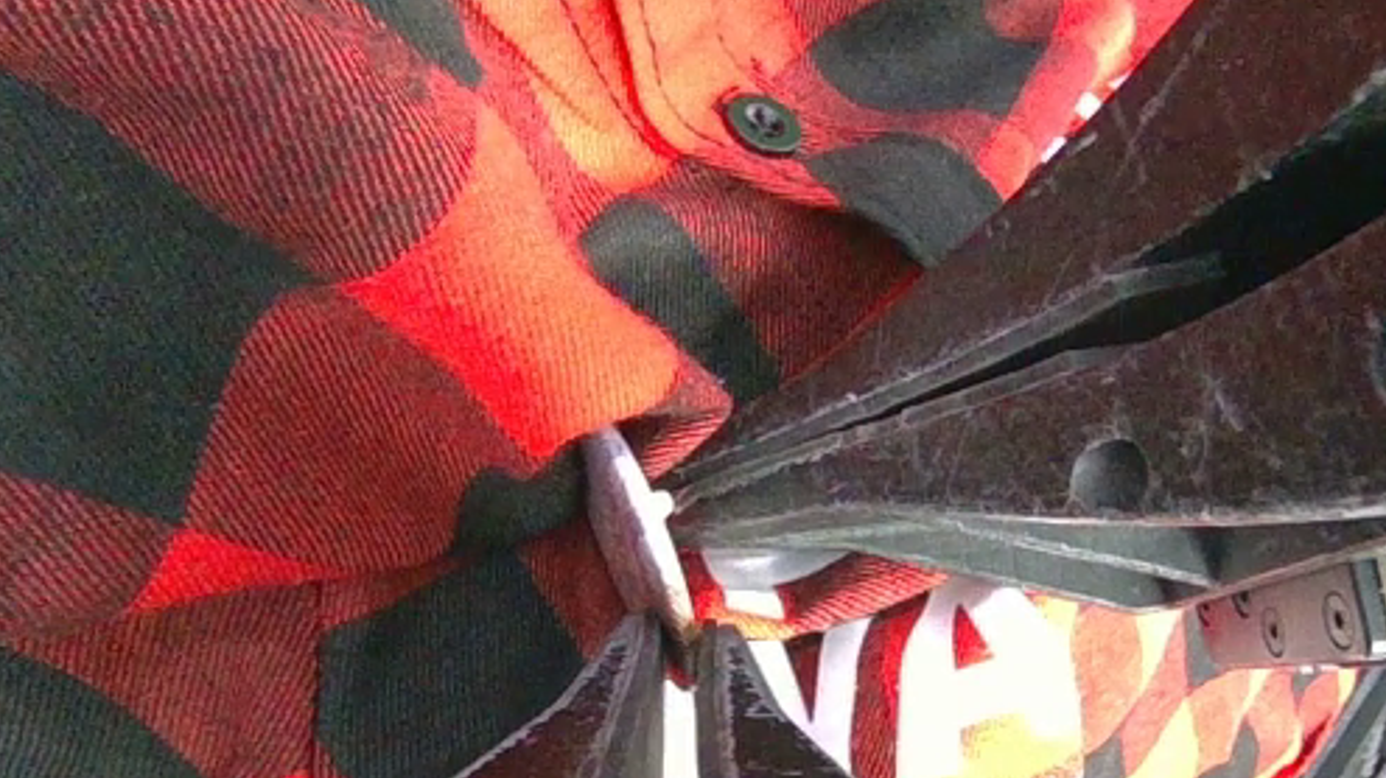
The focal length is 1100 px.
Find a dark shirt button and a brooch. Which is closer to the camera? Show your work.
Dark shirt button: pixel (760, 121), depth ~ 16.5 cm
Brooch: pixel (634, 521), depth ~ 14.1 cm
Comparison: 14.1 < 16.5
Closer: brooch
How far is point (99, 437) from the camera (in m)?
0.107
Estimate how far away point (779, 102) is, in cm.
17.1
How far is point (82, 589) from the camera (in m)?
0.111
